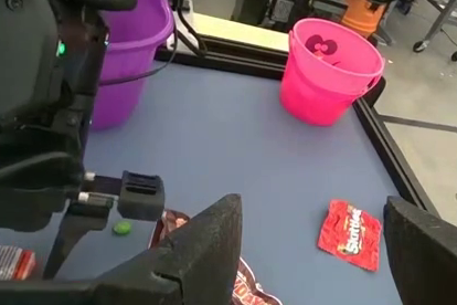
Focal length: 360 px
From a fixed spot the same distance from both, which of the pink basket at pixel x=341, y=82 or the red candy wrapper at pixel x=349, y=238 would need more zoom to fill the frame?
the red candy wrapper
Suppose the image is cut in two down the middle and only the left piece is saved. Is the red candy wrapper in the saved piece?
no
Is it false that the red candy wrapper sits right of the photo's centre?
no
